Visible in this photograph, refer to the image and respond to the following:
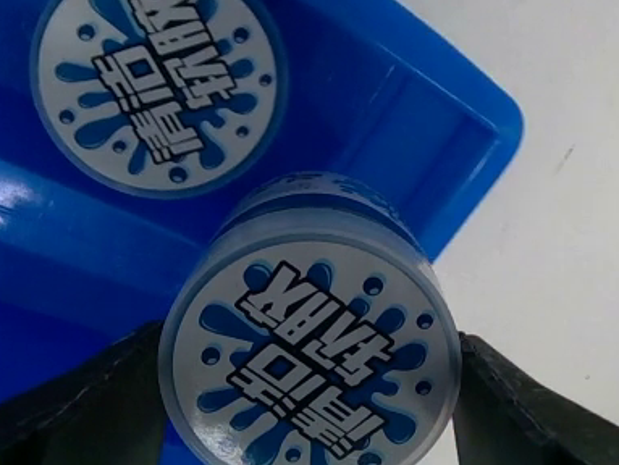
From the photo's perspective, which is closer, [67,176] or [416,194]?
[416,194]

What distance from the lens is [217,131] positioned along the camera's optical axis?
172 millimetres

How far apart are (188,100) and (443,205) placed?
8.1 centimetres

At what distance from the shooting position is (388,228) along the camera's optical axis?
0.138m

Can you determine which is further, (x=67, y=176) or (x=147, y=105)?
(x=67, y=176)

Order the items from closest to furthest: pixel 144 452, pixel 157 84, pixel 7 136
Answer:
pixel 144 452 → pixel 157 84 → pixel 7 136

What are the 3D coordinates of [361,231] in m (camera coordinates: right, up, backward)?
(0.010, 0.000, -0.126)

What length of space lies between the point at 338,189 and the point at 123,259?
137 mm

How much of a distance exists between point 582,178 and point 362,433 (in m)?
0.224

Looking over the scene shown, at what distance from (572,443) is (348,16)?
0.117 m

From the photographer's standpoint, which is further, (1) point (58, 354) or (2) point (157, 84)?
(1) point (58, 354)

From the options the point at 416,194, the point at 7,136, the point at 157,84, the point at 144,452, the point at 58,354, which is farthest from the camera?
the point at 58,354

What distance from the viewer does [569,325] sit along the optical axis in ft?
1.167

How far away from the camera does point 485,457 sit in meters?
0.106

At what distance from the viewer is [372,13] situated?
0.525ft

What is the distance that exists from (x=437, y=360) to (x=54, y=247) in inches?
6.96

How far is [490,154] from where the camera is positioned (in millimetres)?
187

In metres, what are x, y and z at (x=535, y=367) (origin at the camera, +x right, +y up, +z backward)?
(0.134, -0.080, -0.366)

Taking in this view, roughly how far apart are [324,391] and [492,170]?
0.309 feet

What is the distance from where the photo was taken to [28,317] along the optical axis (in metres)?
0.262

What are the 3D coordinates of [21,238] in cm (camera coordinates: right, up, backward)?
(-10.9, -0.2, -24.6)

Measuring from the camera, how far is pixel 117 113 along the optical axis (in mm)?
163

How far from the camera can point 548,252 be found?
1.066 feet
